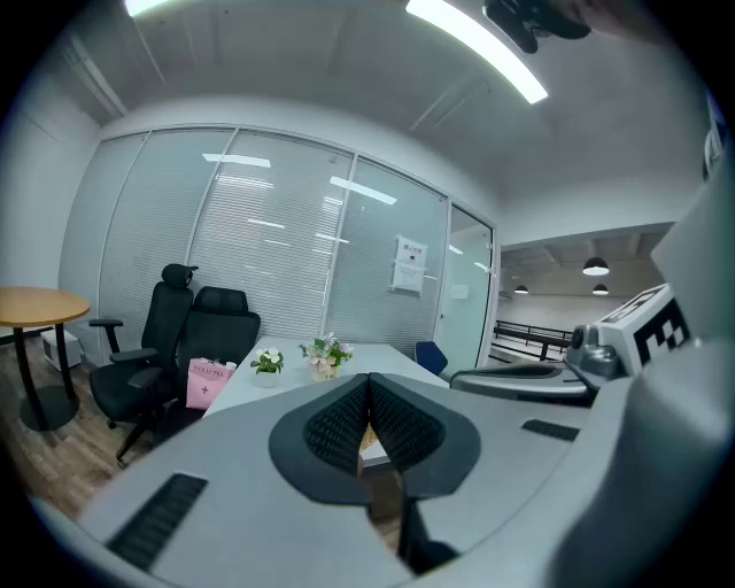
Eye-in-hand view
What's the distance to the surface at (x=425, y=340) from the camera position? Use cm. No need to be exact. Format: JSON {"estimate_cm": 166}
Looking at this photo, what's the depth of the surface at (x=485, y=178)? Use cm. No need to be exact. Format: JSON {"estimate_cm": 212}
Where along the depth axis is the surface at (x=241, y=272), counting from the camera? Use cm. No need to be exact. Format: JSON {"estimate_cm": 107}
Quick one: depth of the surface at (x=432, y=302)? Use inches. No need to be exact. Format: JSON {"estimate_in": 66}
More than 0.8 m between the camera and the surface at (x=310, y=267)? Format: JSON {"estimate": true}
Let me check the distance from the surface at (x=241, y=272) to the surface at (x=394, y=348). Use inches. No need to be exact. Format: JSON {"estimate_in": 51}
